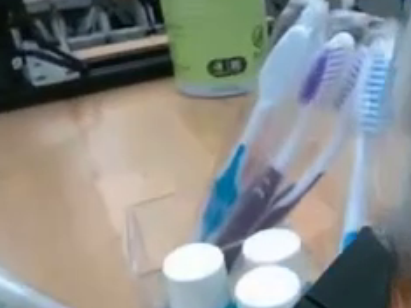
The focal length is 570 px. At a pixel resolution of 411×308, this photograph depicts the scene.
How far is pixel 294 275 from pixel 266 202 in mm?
46

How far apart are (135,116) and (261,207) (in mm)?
380

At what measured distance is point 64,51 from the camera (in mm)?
692

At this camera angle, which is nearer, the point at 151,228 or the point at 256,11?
the point at 151,228

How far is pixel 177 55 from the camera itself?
0.620 meters

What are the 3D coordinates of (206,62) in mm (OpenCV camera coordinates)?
(4, -95, 601)

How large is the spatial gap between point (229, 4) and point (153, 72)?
0.158 meters

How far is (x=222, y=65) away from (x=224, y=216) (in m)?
0.369

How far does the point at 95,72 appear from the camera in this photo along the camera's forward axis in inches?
27.17

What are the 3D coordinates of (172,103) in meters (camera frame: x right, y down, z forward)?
(-0.032, -0.053, 0.623)

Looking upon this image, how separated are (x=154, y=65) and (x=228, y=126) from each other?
0.180 m

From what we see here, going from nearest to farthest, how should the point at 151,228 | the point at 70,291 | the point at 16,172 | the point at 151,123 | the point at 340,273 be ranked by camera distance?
the point at 340,273
the point at 70,291
the point at 151,228
the point at 16,172
the point at 151,123

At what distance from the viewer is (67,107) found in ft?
2.160

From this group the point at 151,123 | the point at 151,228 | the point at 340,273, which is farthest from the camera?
the point at 151,123

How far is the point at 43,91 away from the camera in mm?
670

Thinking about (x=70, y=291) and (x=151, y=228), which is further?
(x=151, y=228)

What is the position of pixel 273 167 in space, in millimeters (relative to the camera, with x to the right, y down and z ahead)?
(28, 5, 231)

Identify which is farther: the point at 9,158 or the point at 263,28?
the point at 263,28

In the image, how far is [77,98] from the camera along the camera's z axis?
0.677 m

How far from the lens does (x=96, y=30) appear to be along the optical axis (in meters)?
2.272

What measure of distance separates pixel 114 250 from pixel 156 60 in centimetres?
35.0

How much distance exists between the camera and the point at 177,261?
22.1cm

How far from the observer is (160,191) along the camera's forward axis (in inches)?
18.26
